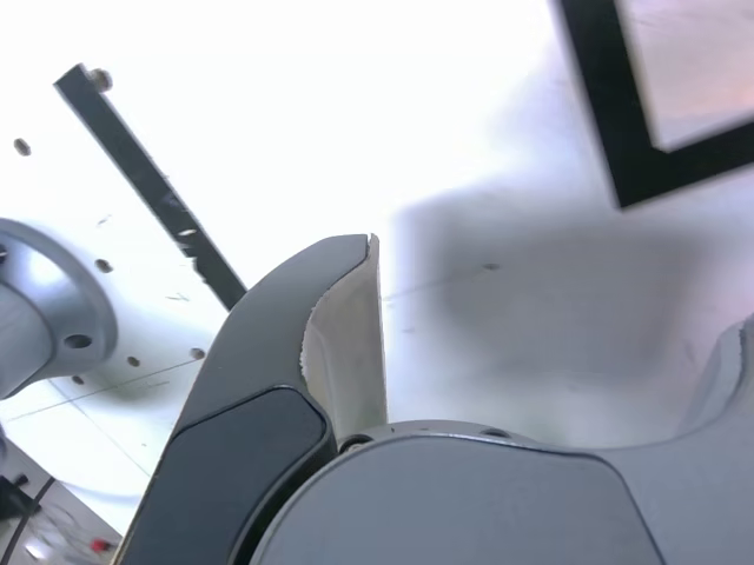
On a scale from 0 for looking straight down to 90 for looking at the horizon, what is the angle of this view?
34°

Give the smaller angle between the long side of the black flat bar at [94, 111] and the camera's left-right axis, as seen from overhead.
60°

